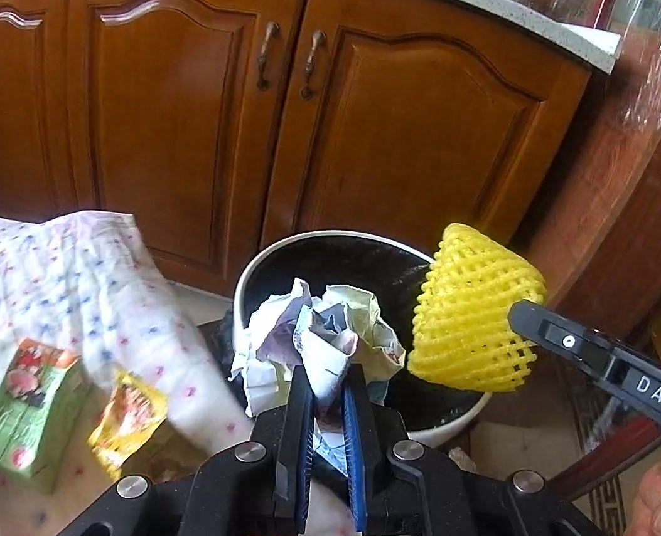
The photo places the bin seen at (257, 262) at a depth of 31 centimetres.
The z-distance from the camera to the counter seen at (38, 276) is 27 centimetres.
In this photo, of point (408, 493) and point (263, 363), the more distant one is point (263, 363).
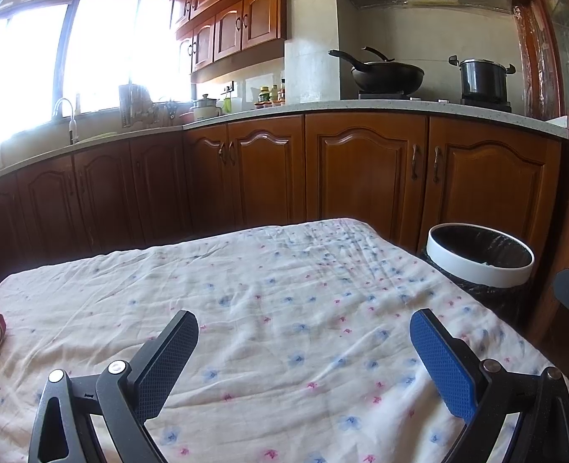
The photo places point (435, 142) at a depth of 67 centimetres.
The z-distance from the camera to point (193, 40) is 156 centimetres.
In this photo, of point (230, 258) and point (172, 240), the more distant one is point (172, 240).
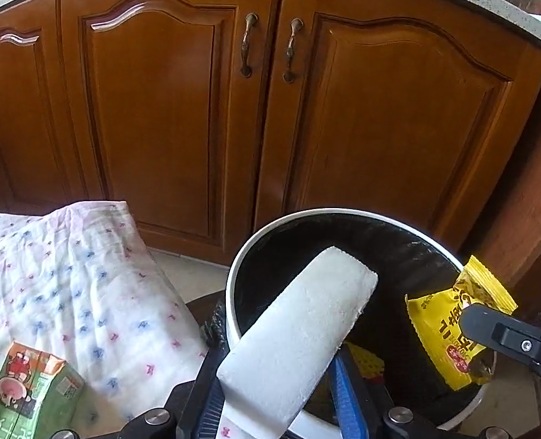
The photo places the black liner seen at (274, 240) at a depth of 26 centimetres.
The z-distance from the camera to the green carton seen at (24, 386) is 14 centimetres.
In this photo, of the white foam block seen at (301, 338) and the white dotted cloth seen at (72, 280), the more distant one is the white dotted cloth.
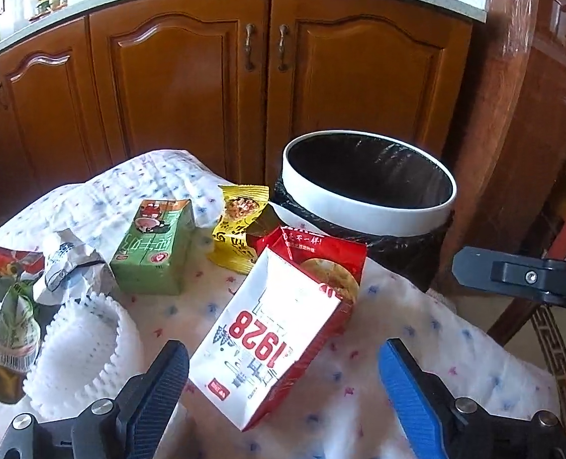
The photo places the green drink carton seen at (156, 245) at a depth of 23 centimetres.
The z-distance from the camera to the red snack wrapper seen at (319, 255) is 18 centimetres.
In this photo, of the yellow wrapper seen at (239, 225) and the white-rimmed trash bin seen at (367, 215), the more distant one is the white-rimmed trash bin.
